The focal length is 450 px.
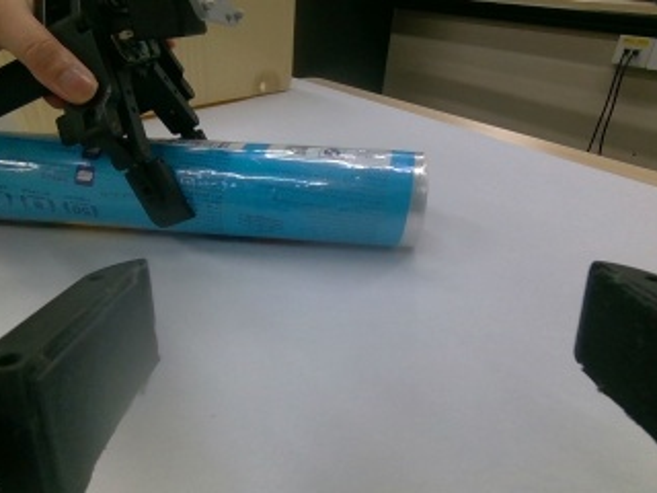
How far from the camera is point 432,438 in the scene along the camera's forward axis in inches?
6.82

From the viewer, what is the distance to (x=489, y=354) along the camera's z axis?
21.1cm

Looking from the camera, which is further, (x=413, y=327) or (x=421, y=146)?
(x=421, y=146)

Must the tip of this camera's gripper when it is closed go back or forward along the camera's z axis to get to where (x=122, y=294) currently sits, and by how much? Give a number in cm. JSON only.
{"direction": "back", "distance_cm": 3.6}

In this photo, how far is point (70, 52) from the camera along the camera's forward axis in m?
0.213

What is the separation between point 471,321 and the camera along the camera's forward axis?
229 millimetres

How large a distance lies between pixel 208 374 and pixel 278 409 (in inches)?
1.46

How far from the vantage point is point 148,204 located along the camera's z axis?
25.2 centimetres

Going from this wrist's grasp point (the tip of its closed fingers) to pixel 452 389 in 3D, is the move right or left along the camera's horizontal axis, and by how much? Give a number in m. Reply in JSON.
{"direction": "right", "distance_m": 0.046}

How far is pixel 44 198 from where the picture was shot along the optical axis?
27.1cm

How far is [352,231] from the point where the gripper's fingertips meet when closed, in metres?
0.154

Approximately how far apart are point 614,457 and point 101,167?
0.291 meters

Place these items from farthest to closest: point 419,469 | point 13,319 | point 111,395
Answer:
1. point 13,319
2. point 419,469
3. point 111,395

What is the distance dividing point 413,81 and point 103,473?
173.3 cm

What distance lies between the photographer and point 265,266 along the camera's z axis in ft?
0.875

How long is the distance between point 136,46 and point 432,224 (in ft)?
0.711

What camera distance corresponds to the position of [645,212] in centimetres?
33.3

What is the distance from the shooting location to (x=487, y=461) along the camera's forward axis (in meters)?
0.166

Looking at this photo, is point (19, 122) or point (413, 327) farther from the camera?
point (19, 122)

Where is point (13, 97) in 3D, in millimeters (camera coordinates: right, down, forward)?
(-186, -88, 259)

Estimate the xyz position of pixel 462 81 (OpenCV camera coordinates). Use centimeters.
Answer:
(47.2, -58.0, 156.4)

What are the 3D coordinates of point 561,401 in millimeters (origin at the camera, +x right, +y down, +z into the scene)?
(98, 65, 188)

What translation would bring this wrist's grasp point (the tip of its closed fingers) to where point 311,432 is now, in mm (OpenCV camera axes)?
(-14, 66, 62)

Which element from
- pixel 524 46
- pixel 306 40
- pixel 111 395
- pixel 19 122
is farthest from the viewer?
pixel 524 46

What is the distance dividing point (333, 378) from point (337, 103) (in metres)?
0.432

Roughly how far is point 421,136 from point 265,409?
35.6cm

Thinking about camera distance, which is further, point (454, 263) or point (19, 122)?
point (19, 122)
